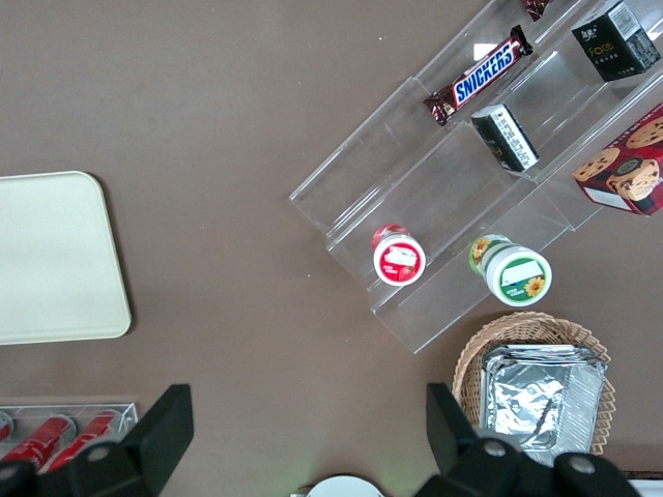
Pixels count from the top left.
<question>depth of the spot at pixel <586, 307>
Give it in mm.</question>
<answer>Close to 618 millimeters.</answer>
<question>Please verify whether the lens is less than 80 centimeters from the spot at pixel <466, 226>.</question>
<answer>yes</answer>
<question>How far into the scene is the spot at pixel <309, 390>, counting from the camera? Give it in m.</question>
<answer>Estimated at 0.67 meters.</answer>
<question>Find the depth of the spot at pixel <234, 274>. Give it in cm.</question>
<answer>Looks like 62 centimeters.</answer>
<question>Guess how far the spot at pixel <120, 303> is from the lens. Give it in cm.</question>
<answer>Around 64 centimeters.</answer>
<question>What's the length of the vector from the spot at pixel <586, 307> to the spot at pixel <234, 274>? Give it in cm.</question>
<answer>roughly 53 centimeters</answer>
